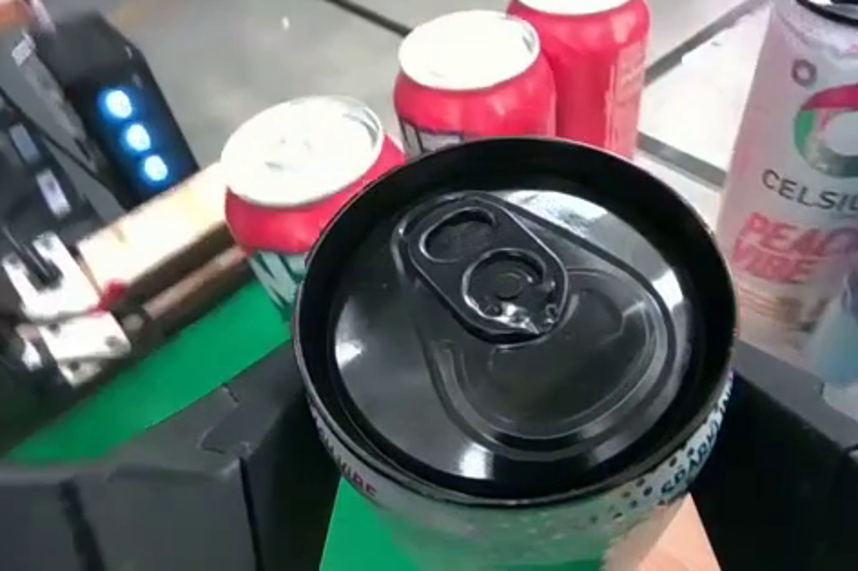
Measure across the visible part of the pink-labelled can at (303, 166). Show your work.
True size: about 6.5 cm
Edge pixels: (242, 250), (352, 99)
Size in the image = sqrt((352 - 242)^2 + (250 - 99)^2) = 187 px
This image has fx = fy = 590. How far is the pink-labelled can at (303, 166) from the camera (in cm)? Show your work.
Depth = focal length * true size / size in the image = 590 * 6.5 / 187 = 20.5 cm
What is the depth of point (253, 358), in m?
0.466
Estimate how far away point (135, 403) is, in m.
0.448
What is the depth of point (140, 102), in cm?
166.9
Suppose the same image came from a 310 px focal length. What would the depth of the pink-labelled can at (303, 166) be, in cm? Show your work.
Depth = focal length * true size / size in the image = 310 * 6.5 / 187 = 10.8 cm
